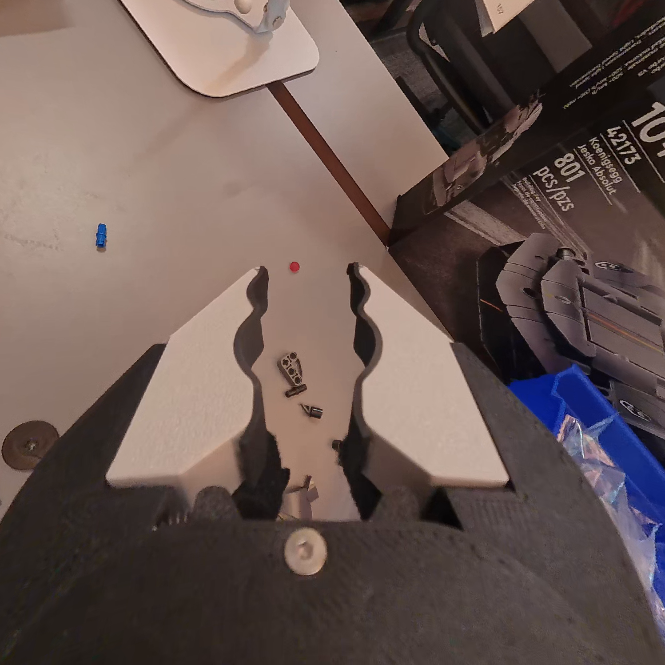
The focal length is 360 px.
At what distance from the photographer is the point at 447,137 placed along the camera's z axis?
1.459m

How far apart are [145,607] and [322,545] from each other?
0.077ft

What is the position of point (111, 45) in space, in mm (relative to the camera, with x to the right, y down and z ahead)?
(-167, -218, 241)

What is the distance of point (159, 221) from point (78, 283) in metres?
0.067

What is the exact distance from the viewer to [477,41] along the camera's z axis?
0.900m

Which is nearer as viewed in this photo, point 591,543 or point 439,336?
point 591,543

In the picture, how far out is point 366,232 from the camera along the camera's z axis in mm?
337

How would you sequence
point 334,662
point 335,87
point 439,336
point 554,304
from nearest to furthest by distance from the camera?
point 334,662
point 439,336
point 554,304
point 335,87

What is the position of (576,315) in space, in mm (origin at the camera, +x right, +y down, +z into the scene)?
(176, -15, 273)

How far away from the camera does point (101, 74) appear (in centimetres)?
23.4

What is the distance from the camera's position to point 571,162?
21.4cm

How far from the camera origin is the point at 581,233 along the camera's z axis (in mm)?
235

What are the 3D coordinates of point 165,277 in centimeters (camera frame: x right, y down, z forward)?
(-11.4, -3.9, 23.4)

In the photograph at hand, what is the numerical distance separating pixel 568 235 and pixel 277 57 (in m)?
0.297

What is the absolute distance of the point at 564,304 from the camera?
27.3 centimetres

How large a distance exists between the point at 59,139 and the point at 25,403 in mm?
168

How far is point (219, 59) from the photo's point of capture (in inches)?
11.18

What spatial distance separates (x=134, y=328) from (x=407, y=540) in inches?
8.53

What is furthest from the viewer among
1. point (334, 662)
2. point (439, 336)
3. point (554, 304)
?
point (554, 304)

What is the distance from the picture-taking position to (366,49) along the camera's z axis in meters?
0.395

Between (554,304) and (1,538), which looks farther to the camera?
(554,304)

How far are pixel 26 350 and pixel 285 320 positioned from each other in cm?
16.0
